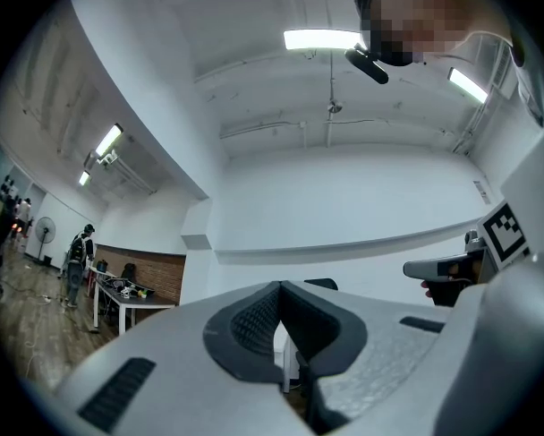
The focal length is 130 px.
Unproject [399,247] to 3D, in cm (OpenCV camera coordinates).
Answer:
(149.7, 35.6, 120.8)

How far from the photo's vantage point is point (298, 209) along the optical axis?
1.562 m

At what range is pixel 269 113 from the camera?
5.863ft

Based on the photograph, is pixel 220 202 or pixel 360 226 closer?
pixel 360 226

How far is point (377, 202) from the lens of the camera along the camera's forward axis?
1.365 m

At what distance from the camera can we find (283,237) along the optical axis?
1.443 meters

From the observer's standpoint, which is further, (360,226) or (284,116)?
(284,116)

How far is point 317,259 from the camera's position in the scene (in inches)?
55.57

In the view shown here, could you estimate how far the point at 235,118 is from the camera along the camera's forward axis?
1.874 metres

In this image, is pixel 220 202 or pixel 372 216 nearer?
pixel 372 216

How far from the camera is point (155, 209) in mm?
2333

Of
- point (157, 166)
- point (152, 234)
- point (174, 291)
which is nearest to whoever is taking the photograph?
point (174, 291)

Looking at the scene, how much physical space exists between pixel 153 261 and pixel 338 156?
3.595 m

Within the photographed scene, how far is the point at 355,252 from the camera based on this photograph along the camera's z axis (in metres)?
1.339

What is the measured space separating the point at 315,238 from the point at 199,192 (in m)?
1.517

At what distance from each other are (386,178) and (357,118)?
0.998 meters

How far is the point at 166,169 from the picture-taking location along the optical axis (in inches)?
49.13

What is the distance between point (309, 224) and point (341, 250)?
474 millimetres

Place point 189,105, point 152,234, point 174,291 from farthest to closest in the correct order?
point 152,234 → point 174,291 → point 189,105

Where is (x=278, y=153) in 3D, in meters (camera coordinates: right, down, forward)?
(0.108, -1.076, 2.115)

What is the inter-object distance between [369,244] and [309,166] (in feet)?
4.318

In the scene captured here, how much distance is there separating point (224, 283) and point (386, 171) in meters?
2.677

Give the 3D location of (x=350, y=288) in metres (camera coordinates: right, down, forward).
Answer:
(0.805, 0.739, 1.187)
